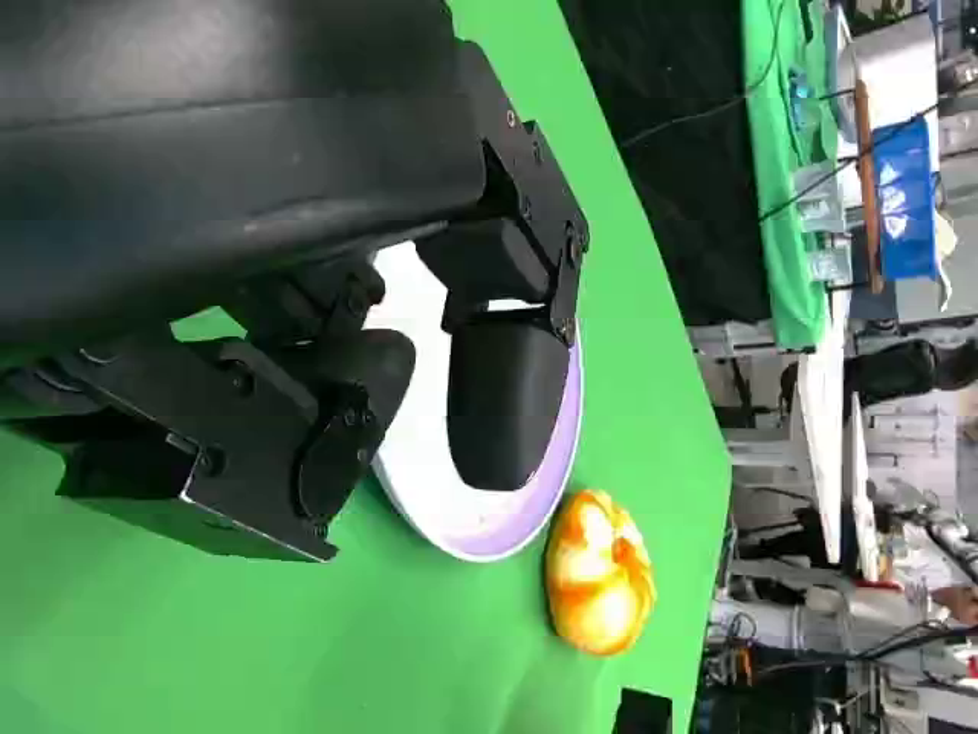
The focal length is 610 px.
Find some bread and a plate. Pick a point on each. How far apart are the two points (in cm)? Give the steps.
Bread: pixel (599, 572), depth ≈ 38.1 cm
Plate: pixel (520, 505), depth ≈ 35.5 cm
Difference across the image ≈ 7.1 cm
Depth difference = 38.1 - 35.5 = 2.6 cm
Straight-line distance = √(difference across the image² + depth difference²) = √(7.1² + 2.6²) = 7.6 cm
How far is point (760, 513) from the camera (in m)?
3.503
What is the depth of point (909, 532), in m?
2.829
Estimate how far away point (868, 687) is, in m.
2.561
